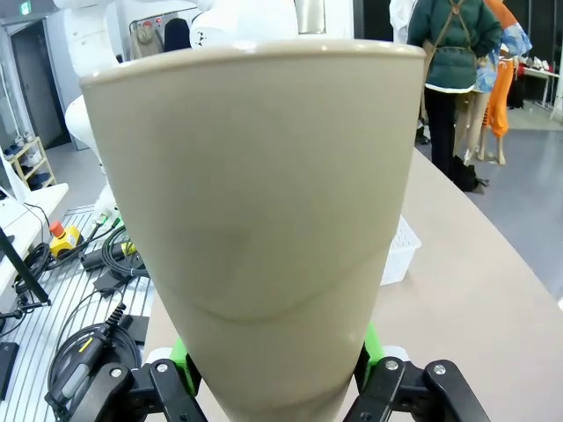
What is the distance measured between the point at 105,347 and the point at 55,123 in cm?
509.0

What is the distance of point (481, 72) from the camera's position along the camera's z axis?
5.186 ft

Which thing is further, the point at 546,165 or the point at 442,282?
the point at 546,165

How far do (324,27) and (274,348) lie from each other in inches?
163.32

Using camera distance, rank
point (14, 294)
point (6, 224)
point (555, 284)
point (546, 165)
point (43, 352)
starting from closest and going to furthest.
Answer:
point (43, 352), point (14, 294), point (6, 224), point (555, 284), point (546, 165)

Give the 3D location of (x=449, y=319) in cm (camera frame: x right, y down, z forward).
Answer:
(21.6, 12.7, 36.4)

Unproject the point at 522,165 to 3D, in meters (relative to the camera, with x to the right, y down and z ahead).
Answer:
(2.179, -0.516, 2.303)

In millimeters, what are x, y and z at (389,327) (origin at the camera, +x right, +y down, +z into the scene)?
(132, 131, 370)

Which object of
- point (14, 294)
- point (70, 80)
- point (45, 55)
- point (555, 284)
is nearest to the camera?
point (14, 294)

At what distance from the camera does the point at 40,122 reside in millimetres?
3607

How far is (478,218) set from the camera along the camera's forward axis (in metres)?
0.518

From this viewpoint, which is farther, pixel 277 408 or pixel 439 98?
pixel 439 98

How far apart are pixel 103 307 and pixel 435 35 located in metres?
1.895

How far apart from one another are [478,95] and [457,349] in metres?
2.002

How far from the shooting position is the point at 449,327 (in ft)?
1.164

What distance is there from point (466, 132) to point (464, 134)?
0.095 ft

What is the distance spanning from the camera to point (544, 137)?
2836mm

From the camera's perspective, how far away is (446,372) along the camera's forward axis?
0.277 ft

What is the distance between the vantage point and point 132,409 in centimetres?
8.4

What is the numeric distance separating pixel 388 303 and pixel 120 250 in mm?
632

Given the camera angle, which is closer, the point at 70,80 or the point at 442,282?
the point at 442,282

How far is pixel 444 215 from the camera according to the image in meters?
0.535

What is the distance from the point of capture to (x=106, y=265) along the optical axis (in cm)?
66.2
